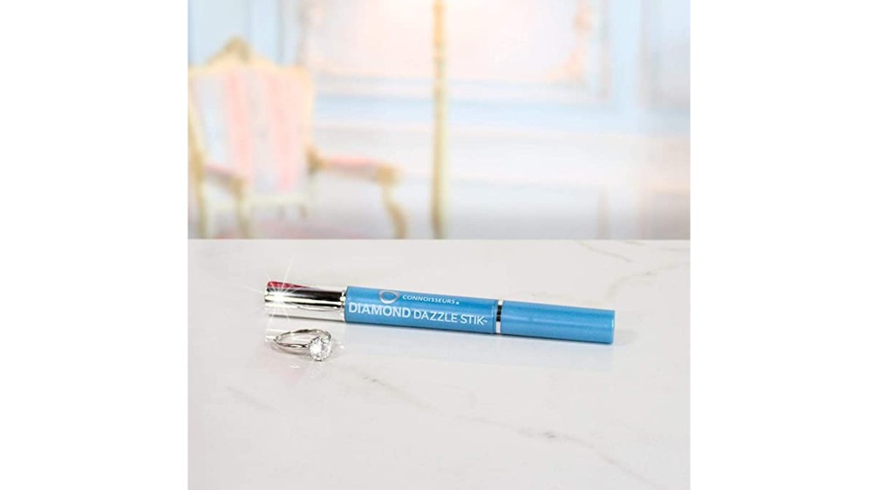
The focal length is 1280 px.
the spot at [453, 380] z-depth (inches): 17
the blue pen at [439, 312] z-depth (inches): 19
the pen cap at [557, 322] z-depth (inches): 19
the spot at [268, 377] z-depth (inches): 17
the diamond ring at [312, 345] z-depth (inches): 18
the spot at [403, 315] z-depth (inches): 19
